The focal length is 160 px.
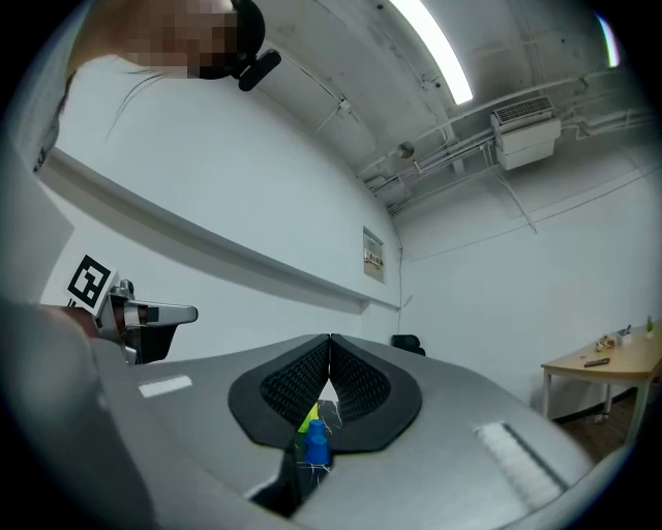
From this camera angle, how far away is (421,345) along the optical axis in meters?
1.484

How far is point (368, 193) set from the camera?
1.997m

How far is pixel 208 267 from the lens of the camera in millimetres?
671

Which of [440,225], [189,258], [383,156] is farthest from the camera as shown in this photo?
[440,225]

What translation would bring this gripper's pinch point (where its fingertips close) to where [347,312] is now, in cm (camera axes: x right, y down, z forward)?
(13.2, 41.7, 121.4)

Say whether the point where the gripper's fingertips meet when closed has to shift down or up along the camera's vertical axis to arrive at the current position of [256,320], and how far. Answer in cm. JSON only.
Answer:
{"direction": "down", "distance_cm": 29.1}

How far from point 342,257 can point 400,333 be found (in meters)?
1.284

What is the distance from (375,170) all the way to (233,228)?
6.080ft

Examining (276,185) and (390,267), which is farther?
(390,267)

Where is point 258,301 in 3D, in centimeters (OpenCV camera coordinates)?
(-42.7, 24.7, 82.3)

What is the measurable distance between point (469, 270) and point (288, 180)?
1999mm

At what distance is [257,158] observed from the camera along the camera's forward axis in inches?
33.99

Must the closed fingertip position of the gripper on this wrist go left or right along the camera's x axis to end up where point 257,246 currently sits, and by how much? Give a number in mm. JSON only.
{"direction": "left", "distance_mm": 379}

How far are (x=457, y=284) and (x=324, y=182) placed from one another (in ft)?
5.794

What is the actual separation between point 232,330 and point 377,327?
1.219 meters

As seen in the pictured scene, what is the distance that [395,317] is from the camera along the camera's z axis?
1713mm

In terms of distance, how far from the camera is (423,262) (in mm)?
1847

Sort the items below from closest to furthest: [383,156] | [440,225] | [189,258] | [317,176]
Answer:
[189,258], [317,176], [383,156], [440,225]

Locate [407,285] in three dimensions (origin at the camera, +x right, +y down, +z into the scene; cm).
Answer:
(95.2, 34.0, 186.9)

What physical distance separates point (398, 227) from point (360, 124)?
5.053 feet

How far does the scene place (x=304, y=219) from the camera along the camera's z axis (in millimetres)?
1034

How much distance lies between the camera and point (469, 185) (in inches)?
64.54

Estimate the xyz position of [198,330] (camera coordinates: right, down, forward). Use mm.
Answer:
(-636, 341, 559)

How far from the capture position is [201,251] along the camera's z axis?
66.1 cm

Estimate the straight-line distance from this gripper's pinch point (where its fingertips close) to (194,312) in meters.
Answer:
0.203

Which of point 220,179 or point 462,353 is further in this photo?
point 462,353

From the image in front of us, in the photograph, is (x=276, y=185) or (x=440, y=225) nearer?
(x=276, y=185)
